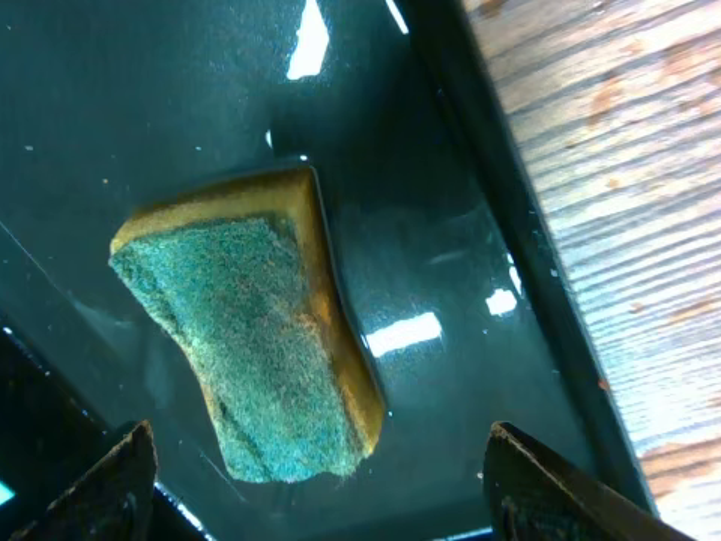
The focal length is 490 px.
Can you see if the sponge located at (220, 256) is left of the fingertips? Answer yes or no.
yes
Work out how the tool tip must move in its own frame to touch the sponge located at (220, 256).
left 2.6 cm / up 2.1 cm / forward 4.7 cm
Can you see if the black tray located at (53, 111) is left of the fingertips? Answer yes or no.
yes
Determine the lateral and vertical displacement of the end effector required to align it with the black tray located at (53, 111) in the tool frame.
left 7.6 cm / up 5.4 cm
